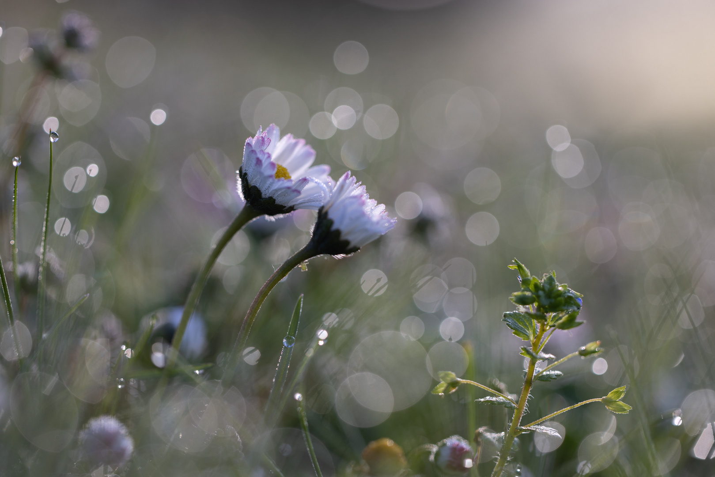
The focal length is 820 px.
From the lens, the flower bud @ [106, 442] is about 14.0 centimetres away.
